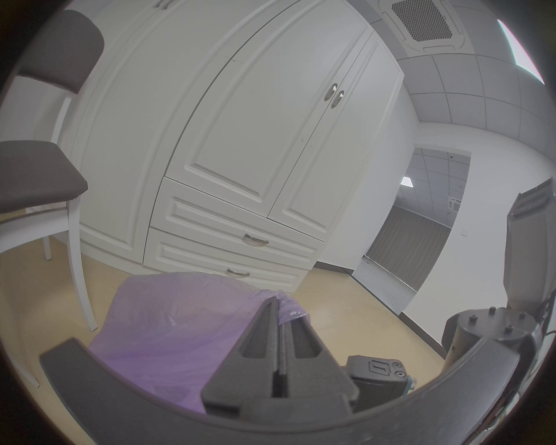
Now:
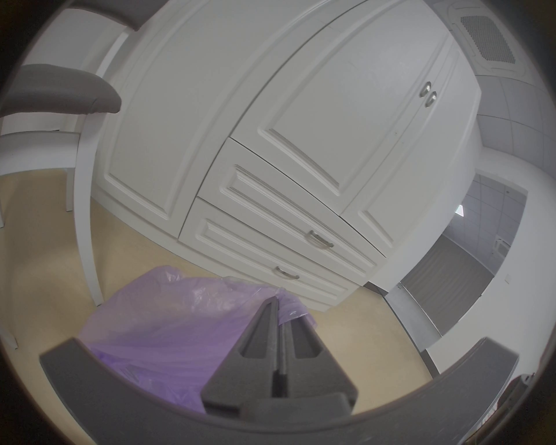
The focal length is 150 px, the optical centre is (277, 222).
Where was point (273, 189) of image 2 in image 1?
[206, 209]
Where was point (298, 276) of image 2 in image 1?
[249, 273]
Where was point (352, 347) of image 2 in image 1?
[320, 324]
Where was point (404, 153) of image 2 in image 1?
[315, 154]
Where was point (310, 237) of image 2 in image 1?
[247, 239]
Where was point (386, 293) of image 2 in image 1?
[351, 270]
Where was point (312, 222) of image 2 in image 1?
[245, 227]
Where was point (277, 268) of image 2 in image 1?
[229, 270]
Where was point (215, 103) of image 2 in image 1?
[148, 151]
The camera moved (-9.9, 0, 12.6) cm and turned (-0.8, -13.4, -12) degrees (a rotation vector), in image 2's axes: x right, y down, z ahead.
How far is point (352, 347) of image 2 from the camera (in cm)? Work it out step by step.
Match in image 1: (320, 324)
Lens distortion: too large to triangulate
Depth ≈ 61.0 cm
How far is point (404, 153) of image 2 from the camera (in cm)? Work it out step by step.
Match in image 1: (315, 154)
Lens distortion: too large to triangulate
Depth ≈ 38.7 cm
